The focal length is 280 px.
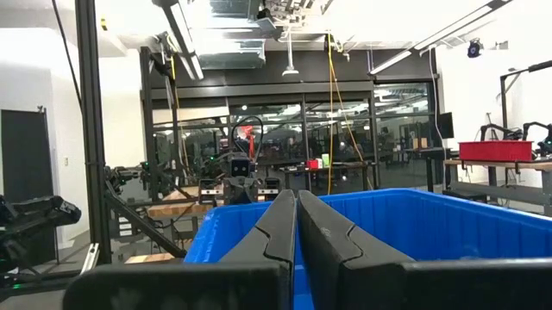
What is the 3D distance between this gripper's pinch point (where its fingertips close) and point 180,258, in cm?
72.1

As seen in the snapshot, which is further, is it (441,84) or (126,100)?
(441,84)

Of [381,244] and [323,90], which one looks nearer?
[381,244]

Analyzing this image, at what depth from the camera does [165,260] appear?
720 millimetres

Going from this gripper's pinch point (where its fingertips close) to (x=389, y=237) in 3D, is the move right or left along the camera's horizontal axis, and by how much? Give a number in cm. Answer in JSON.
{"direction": "right", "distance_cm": 23.6}

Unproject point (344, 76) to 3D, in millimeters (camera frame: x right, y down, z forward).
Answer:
(1179, -1326, 4801)

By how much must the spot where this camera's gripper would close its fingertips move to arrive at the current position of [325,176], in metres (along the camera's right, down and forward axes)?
(0.681, 0.284, 3.781)

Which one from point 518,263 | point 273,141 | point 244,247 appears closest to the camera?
point 518,263

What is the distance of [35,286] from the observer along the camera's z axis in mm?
629

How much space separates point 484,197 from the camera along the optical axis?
2938 millimetres

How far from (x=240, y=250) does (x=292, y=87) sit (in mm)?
4775

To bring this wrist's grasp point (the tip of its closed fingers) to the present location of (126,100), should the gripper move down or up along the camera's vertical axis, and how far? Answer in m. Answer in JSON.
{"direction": "up", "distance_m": 0.739}

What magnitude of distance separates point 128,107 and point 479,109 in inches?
196.75

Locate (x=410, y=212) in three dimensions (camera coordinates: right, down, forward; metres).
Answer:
(0.290, 0.124, 0.600)

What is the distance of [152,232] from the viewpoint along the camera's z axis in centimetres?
73.4

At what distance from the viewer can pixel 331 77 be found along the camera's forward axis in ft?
15.54

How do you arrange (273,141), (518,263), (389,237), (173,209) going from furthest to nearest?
(273,141) > (173,209) > (389,237) > (518,263)

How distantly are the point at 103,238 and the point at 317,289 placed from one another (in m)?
0.75

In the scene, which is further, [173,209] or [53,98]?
[53,98]

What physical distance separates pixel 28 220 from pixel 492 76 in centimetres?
514.8

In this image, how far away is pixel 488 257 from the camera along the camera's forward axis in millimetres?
414

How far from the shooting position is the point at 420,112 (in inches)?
191.70

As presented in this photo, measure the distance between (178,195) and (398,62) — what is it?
14.437 ft

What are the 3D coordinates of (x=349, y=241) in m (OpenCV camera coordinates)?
(0.018, 0.021, 0.067)

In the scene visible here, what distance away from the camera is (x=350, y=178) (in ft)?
13.06

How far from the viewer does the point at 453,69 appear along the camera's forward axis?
4559 mm

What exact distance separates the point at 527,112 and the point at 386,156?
1.85 meters
